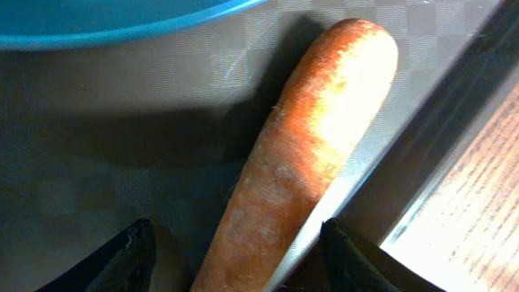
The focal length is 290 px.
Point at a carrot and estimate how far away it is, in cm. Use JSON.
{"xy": [336, 89], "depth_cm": 8.0}
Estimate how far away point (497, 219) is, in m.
0.122
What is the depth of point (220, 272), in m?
0.088
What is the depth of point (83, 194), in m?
0.098
